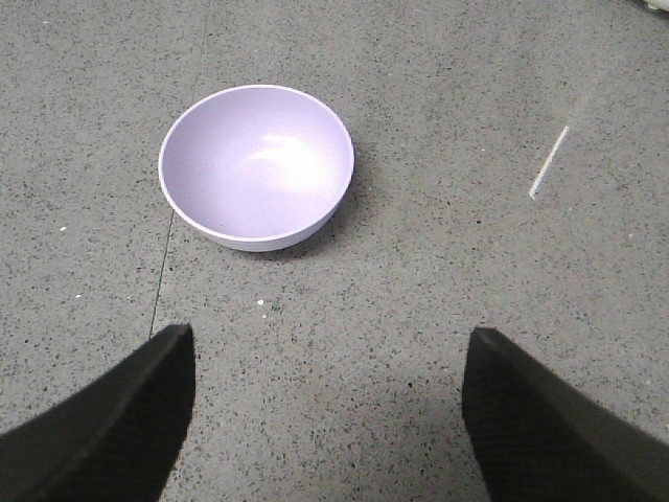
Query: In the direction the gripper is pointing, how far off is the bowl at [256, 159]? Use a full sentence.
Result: Moving straight along its axis, the tool tip reaches the level of the bowl at [256, 159] after 29.9 centimetres.
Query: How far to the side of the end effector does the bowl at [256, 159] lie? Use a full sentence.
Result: To line the gripper up with the bowl at [256, 159], it needs to move 5.7 centimetres to the left.
